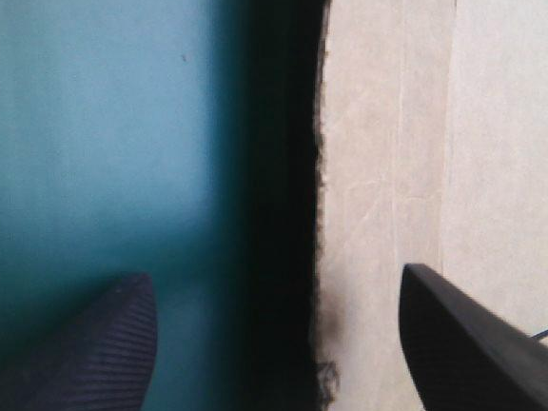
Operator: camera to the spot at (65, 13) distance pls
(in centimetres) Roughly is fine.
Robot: 11 cm.
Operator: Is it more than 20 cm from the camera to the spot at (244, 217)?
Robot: No.
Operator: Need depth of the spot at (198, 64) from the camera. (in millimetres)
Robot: 132 mm.
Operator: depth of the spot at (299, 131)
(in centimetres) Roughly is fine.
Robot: 16 cm.
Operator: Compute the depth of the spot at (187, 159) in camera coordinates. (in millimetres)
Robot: 133 mm.
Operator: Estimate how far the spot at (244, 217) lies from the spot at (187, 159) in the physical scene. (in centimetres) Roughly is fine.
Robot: 3 cm.
